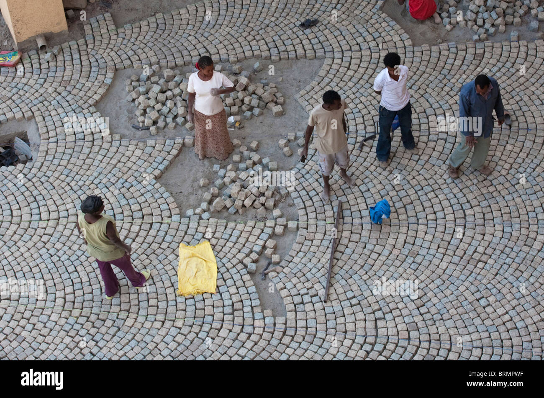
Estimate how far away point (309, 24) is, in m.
10.852
